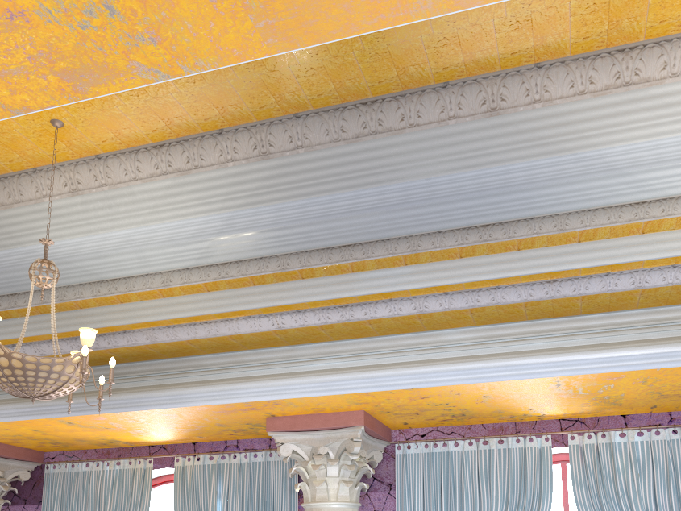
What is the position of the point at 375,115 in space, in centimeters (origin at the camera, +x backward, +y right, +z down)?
(-522, 25, -94)

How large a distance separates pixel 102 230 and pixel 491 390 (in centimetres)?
353

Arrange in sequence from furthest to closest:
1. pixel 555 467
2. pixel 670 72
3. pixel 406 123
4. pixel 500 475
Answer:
1. pixel 555 467
2. pixel 500 475
3. pixel 406 123
4. pixel 670 72

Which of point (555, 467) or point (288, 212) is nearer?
point (288, 212)

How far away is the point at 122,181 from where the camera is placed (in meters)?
5.85

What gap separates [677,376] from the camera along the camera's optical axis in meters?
5.49

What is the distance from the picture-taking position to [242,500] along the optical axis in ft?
25.3

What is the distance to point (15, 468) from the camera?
8.59m

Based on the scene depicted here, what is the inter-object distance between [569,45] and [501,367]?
91.7 inches

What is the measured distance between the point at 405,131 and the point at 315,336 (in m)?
2.06

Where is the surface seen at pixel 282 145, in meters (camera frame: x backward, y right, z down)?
(-5.44, -0.42, -0.77)

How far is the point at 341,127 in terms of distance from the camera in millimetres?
5300

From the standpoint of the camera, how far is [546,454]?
6.81 meters

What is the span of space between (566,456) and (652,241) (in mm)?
3126

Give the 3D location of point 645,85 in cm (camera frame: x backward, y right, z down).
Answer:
(-472, 193, -105)

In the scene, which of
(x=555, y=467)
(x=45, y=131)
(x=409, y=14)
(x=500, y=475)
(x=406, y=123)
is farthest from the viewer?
(x=555, y=467)

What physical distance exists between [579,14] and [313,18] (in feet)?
9.54

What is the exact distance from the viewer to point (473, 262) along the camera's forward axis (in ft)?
17.9

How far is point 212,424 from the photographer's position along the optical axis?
23.9ft

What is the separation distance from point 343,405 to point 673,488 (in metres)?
3.31

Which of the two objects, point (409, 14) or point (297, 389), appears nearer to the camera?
point (409, 14)

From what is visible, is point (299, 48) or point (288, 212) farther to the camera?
point (288, 212)

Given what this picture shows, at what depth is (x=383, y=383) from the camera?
19.4ft
